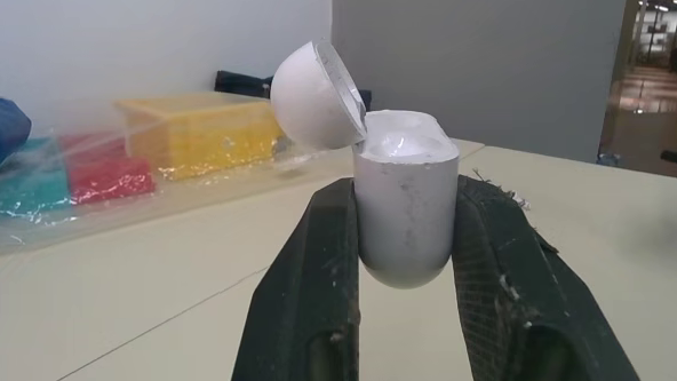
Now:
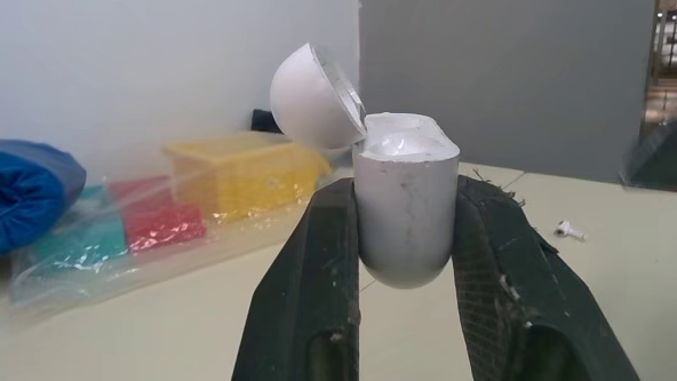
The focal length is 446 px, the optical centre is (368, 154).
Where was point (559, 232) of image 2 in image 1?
hidden
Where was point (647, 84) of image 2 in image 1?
[619, 72]
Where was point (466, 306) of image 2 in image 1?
on the gripper
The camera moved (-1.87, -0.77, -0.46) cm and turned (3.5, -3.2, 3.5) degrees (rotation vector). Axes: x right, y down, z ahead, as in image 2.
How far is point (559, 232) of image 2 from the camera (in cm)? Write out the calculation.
In image 1: hidden, so can't triangulate
Estimated depth ≈ 36.6 cm
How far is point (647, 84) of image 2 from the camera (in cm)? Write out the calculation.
In image 1: (619, 72)
Lens distortion: small
Corrected for the turn = (619, 72) rotated by (-3.5, 3.2, -3.5) degrees = (645, 81)
Disparity in y = 81 − 84 = -3 px, too small to triangulate
Estimated depth ≈ 79.9 cm
